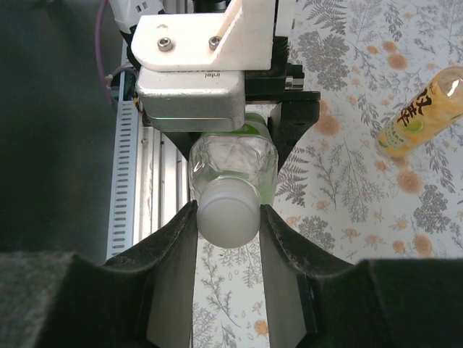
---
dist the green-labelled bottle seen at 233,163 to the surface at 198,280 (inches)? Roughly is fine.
My estimate is 13 inches.
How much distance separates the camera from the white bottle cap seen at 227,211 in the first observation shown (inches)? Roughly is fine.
It's about 5 inches away.
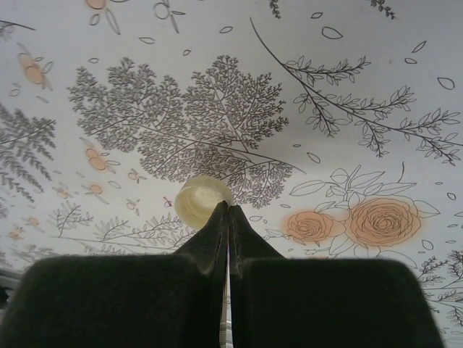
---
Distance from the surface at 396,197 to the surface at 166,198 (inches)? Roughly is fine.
Approximately 5 inches.
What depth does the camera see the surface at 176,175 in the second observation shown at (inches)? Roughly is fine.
7 inches from the camera.
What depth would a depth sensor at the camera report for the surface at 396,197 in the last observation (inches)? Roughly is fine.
Around 6 inches.
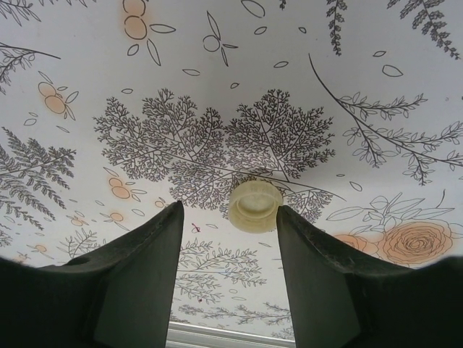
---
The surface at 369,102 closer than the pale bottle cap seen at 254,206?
yes
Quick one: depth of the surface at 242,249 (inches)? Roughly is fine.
It's roughly 8 inches from the lens.
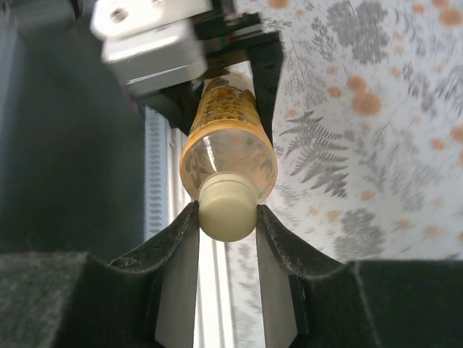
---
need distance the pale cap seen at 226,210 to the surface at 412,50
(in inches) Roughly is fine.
Around 20 inches.
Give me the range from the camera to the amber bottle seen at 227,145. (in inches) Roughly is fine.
I'd estimate 6 inches.
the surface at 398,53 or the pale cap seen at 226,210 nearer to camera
The pale cap seen at 226,210, it seems.
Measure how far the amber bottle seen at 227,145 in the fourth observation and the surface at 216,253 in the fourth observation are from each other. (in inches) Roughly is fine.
It's about 12 inches.
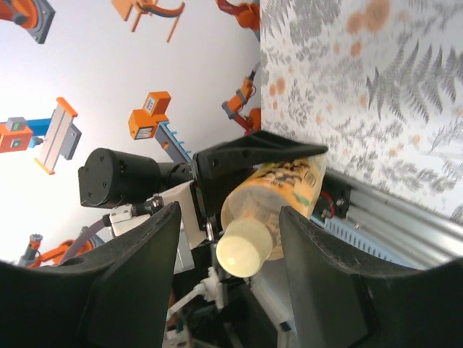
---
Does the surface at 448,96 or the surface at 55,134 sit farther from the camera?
The surface at 55,134 is the more distant one.
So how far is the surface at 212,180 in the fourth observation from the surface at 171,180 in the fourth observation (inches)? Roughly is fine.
Close to 14 inches.
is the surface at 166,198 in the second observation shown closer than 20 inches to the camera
yes
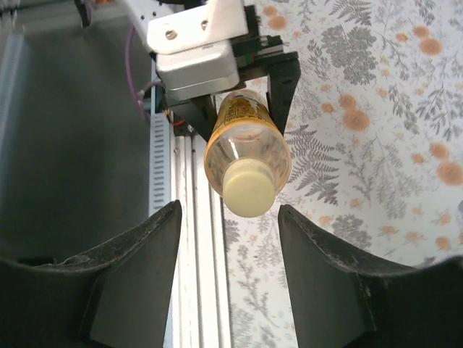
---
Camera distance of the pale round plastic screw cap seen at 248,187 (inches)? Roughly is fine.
Roughly 6 inches.
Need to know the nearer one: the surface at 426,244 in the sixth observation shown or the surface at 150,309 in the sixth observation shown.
The surface at 150,309 in the sixth observation shown, I think.
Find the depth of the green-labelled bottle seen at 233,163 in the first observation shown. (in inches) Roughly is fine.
Around 7 inches.
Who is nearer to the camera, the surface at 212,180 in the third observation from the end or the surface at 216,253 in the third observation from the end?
The surface at 212,180 in the third observation from the end is nearer.
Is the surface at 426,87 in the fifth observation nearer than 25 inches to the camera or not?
yes
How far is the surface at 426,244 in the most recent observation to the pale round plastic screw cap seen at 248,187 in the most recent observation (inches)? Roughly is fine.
That's roughly 16 inches.
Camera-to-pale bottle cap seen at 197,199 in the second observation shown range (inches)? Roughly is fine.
Estimated at 7 inches.
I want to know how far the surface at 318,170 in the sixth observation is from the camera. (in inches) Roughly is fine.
About 19 inches.
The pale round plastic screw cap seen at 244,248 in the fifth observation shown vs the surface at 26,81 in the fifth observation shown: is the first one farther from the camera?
no
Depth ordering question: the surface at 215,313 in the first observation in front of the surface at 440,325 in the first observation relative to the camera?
no
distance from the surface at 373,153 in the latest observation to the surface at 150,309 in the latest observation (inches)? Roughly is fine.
Just about 19 inches.
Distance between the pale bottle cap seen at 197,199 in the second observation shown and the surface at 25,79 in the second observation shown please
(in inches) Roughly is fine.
5 inches or so.
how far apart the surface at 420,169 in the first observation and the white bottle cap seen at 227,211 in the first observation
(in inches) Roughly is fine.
Just about 19 inches.
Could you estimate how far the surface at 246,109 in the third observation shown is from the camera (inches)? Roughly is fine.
5 inches.
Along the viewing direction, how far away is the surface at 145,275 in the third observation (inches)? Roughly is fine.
Roughly 3 inches.
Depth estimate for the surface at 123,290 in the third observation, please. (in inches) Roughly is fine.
Looks like 3 inches.
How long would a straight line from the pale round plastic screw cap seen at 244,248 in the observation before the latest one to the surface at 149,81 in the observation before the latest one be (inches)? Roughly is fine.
That's roughly 25 inches.
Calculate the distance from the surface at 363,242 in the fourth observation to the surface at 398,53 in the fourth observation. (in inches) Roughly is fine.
Around 13 inches, point to point.
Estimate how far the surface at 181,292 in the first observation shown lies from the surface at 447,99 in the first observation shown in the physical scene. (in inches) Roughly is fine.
~16 inches
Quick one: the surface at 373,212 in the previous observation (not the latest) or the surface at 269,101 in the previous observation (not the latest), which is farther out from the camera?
The surface at 269,101 in the previous observation (not the latest) is further.
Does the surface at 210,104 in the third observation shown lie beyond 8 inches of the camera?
no
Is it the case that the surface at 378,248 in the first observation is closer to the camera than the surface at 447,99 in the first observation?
no
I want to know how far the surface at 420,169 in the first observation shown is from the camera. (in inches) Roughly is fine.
Its depth is about 20 inches.
